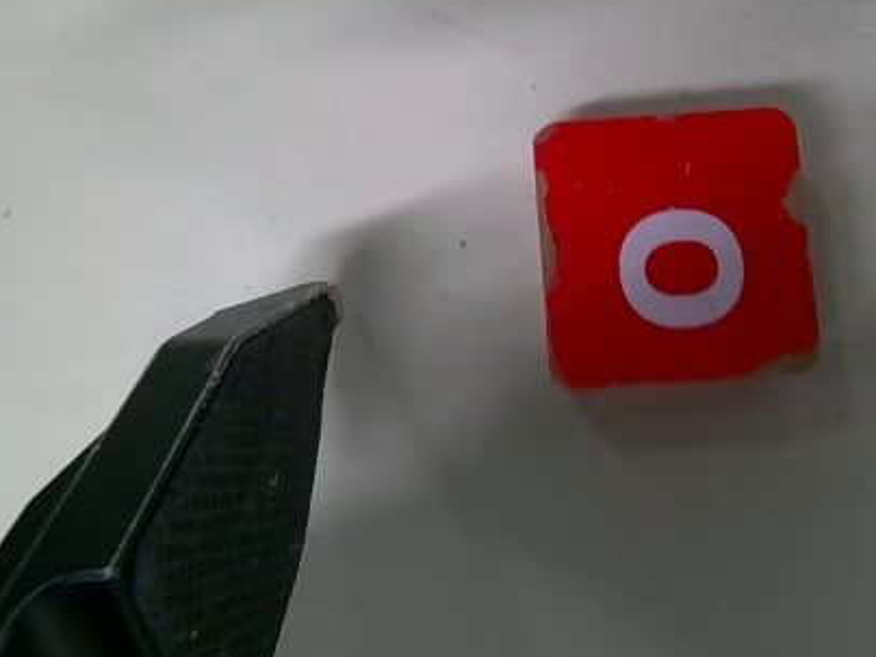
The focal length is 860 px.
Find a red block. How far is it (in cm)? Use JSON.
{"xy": [673, 233], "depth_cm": 10.2}
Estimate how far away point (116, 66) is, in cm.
11.8
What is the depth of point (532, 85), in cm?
11.7
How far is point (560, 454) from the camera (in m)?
0.11
